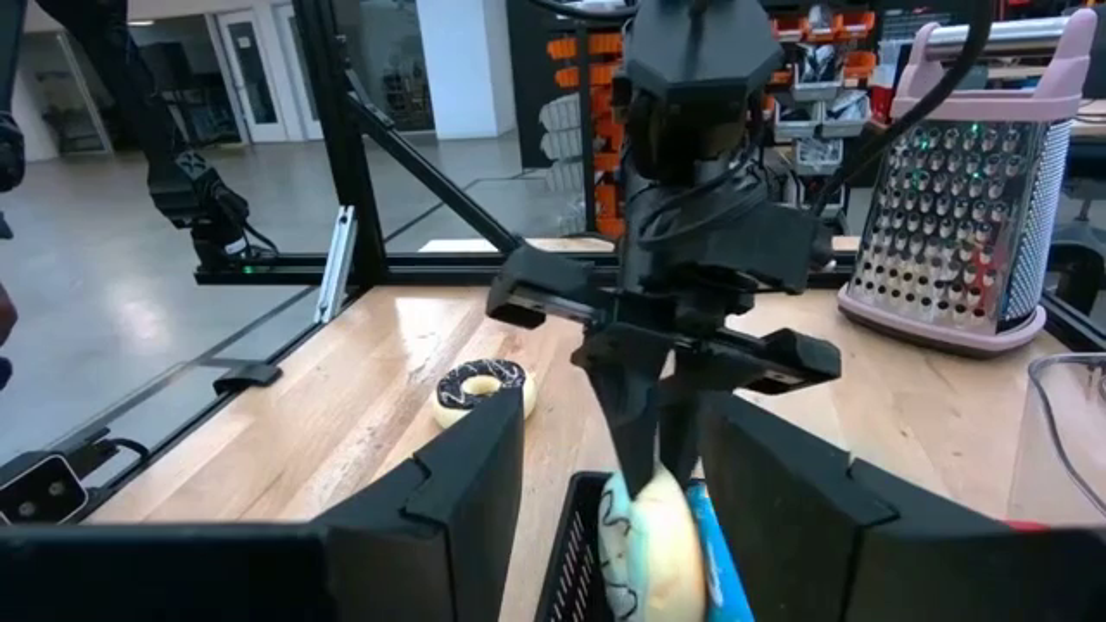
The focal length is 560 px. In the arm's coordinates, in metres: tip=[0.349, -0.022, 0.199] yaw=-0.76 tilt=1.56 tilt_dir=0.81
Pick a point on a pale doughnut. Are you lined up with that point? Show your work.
Pale doughnut: at (481, 377)
Going straight down, the gripper lands: below the image
Error right in the image ≈ -0.079 m
Error up in the image ≈ 0.313 m
Image right, in the arm's axes = (cos(yaw), sin(yaw)) = (cos(-0.76), sin(-0.76)) = (0.725, -0.689)
Image up, in the arm's axes = (-sin(yaw), cos(yaw)) = (0.689, 0.725)
Move = error right × image right + error up × image up = -0.079 × (0.725, -0.689) + 0.313 × (0.689, 0.725) = (0.158, 0.281) m
New position = tip + move = (0.349, -0.022) + (0.158, 0.281) = (0.507, 0.259) m
Length of the move = √(0.158² + 0.281²) = 0.322 m
Lined up (within 0.02 m)? 0.322 ≥ 0.02, so no
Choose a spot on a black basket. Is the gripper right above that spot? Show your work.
Black basket: at (574, 596)
Going straight down, the gripper lands: below the image
Error right in the image ≈ -0.010 m
Error up in the image ≈ 0.111 m
Image right, in the arm's axes = (cos(yaw), sin(yaw)) = (cos(-0.76), sin(-0.76)) = (0.725, -0.689)
Image up, in the arm's axes = (-sin(yaw), cos(yaw)) = (0.689, 0.725)
Move = error right × image right + error up × image up = -0.010 × (0.725, -0.689) + 0.111 × (0.689, 0.725) = (0.069, 0.087) m
New position = tip + move = (0.349, -0.022) + (0.069, 0.087) = (0.418, 0.065) m
Length of the move = √(0.069² + 0.087²) = 0.111 m
Lined up (within 0.02 m)? 0.111 ≥ 0.02, so no
